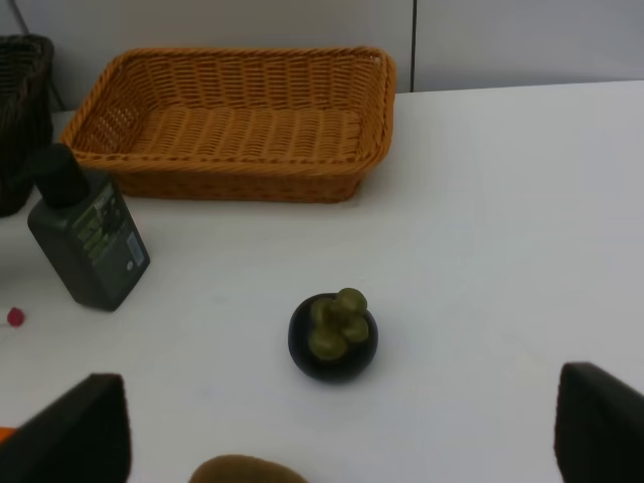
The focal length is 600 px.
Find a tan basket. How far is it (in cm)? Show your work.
Location: (243, 187)
Endpoints: (66, 125), (392, 125)
Apparent size = 392 − 66 = 326 px
Actual size ≈ 32.0 cm
Distance from the camera = focal length × actual size / apparent size = 600 × 32.0 / 326 = 58.9 cm
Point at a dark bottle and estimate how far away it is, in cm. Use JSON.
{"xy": [90, 239], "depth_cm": 44.5}
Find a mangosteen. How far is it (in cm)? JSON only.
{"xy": [333, 335], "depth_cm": 40.4}
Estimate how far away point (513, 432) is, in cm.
39.9
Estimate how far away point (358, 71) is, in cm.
64.0
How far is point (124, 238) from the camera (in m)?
0.48
